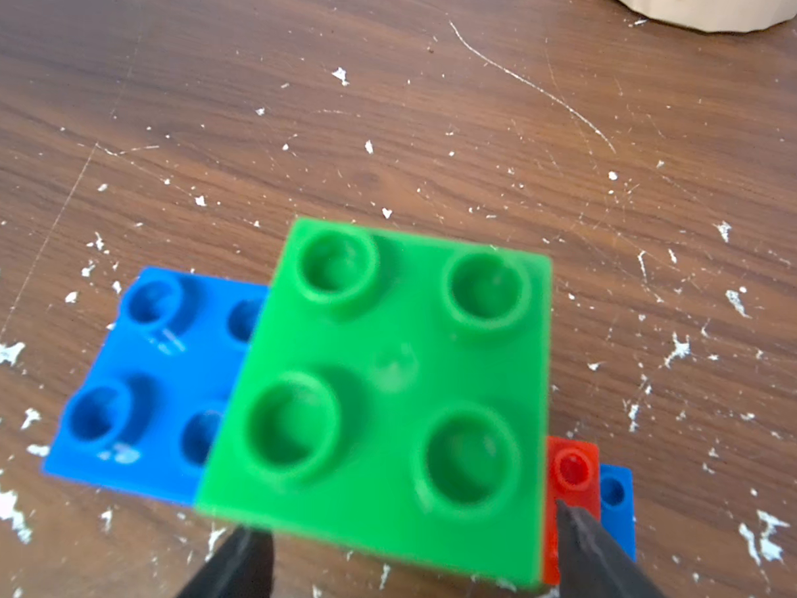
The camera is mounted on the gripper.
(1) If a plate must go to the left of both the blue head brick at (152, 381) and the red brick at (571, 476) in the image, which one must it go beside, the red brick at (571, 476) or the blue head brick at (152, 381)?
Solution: the blue head brick
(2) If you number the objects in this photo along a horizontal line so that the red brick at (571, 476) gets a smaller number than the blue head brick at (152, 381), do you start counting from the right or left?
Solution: right
